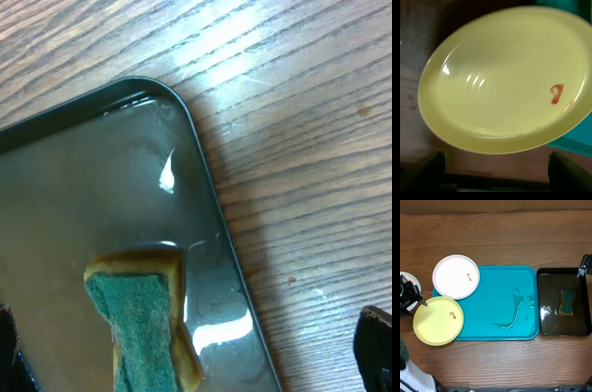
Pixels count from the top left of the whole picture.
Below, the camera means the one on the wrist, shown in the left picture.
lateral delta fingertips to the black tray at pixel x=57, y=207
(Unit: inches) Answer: 3in left
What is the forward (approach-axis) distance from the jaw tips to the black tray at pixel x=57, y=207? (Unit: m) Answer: ~0.12m
